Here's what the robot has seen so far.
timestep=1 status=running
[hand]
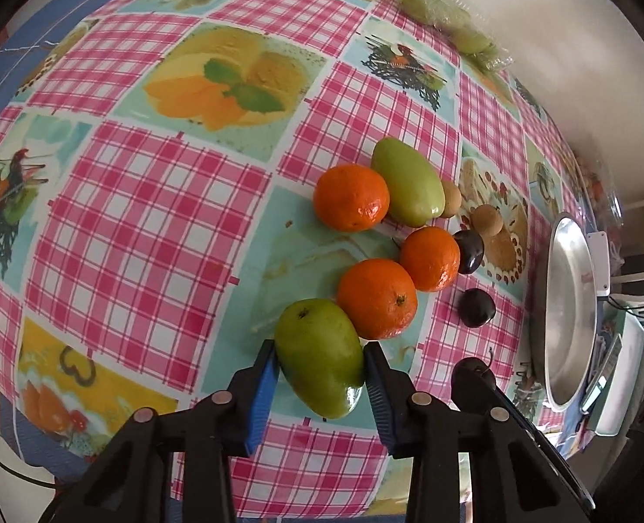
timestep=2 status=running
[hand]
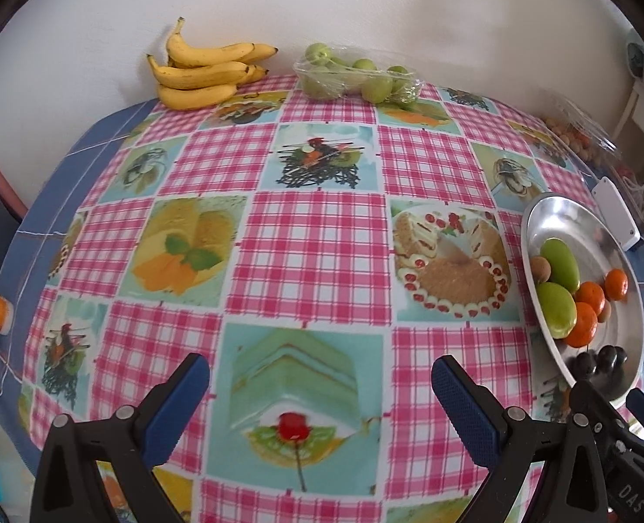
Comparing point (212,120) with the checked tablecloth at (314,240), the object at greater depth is point (212,120).
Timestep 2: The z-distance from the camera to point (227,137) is 29.9 centimetres.
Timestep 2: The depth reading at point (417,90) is 29.7 centimetres.
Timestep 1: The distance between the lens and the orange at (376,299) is 11.3 centimetres.
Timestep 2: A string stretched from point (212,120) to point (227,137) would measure 6.7 centimetres.
